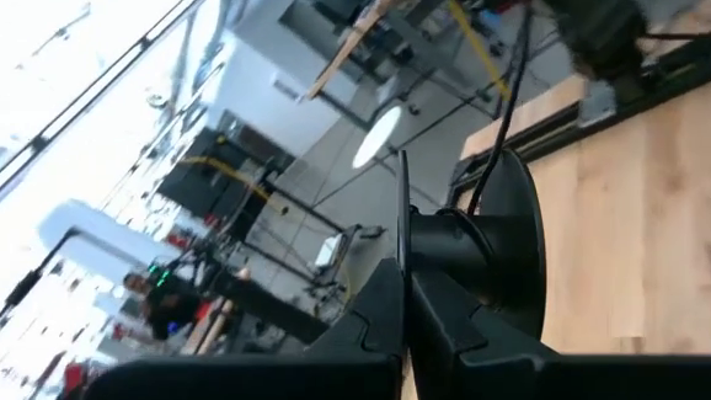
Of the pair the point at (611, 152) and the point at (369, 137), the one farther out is the point at (369, 137).
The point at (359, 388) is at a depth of 3.4 centimetres.
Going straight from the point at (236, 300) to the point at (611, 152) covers 169.1 centimetres.
